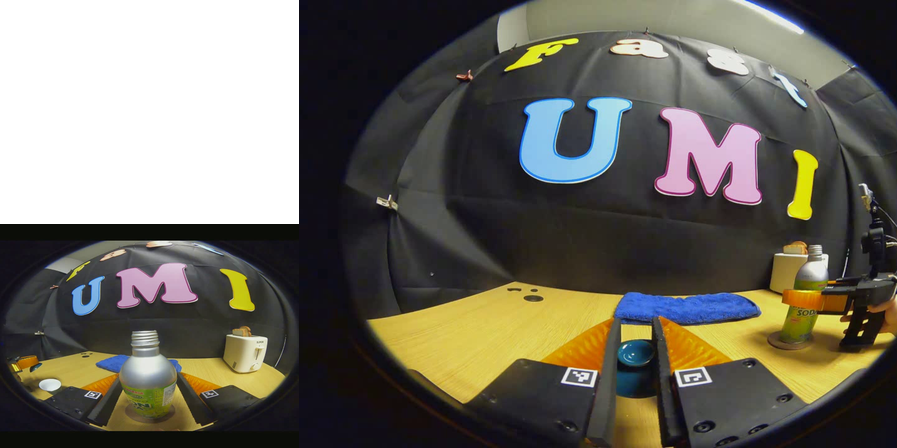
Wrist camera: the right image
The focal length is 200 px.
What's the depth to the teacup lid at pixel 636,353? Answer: Approximately 9.6 cm
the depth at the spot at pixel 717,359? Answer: Approximately 6.4 cm
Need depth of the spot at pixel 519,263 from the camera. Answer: Approximately 58.0 cm
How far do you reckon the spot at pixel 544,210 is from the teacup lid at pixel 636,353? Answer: Approximately 50.3 cm
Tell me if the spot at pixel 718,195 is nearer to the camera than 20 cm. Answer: No
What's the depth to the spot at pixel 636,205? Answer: Approximately 52.4 cm
